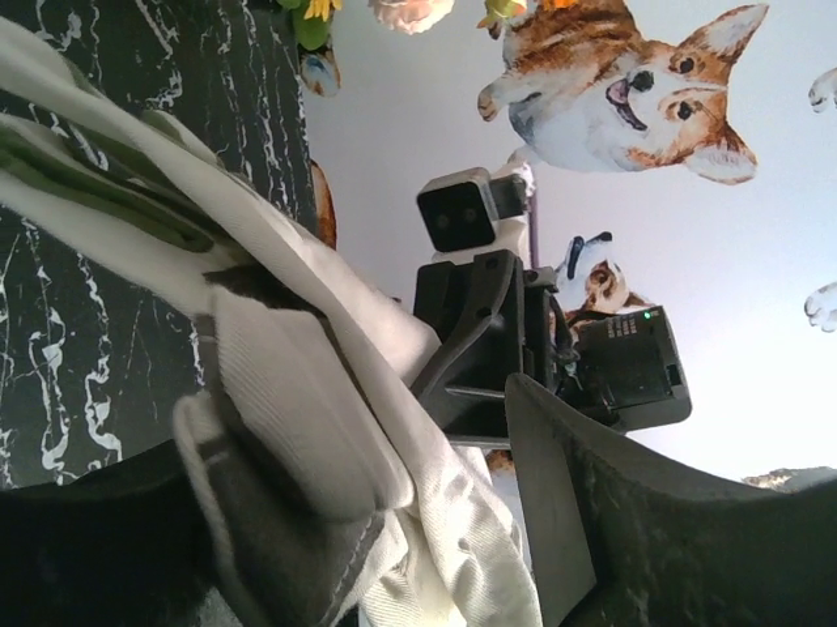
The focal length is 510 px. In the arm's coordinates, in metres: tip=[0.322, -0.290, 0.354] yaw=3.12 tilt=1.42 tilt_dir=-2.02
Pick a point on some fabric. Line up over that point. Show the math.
Fabric: pixel (311, 414)
Spot straight below the gripper: (405, 382)
Offset right in the image ≈ -0.056 m
Offset up in the image ≈ -0.013 m
Image right, in the arm's axes = (cos(yaw), sin(yaw)) = (cos(3.12), sin(3.12)) = (-1.000, 0.022)
Image up, in the arm's axes = (-sin(yaw), cos(yaw)) = (-0.022, -1.000)
Move = offset right * image right + offset up * image up = -0.056 * (-1.000, 0.022) + (-0.013) * (-0.022, -1.000) = (0.056, 0.012) m
New position = tip + move = (0.322, -0.290) + (0.056, 0.012) = (0.378, -0.278) m
Length of the move = sqrt(0.056^2 + 0.012^2) = 0.057 m
Lined up before the move (within 0.02 m)? 0.057 >= 0.02, so no
